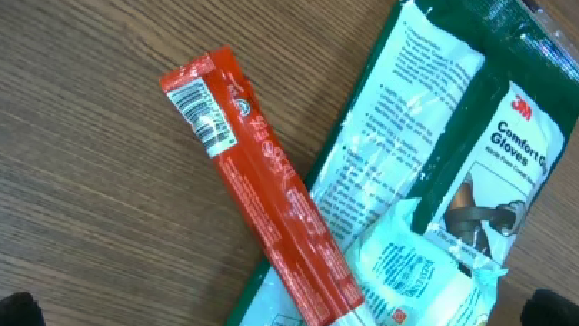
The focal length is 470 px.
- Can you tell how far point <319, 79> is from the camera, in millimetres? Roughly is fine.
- 215 mm.
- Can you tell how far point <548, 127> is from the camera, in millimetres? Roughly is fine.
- 251 mm.
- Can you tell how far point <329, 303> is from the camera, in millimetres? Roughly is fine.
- 191 mm.
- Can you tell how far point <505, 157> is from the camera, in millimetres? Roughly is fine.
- 239 mm.
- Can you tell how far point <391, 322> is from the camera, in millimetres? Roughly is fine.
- 204 mm.
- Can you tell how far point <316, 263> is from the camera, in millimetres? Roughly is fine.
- 192 mm.
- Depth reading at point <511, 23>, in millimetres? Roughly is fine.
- 239 mm.
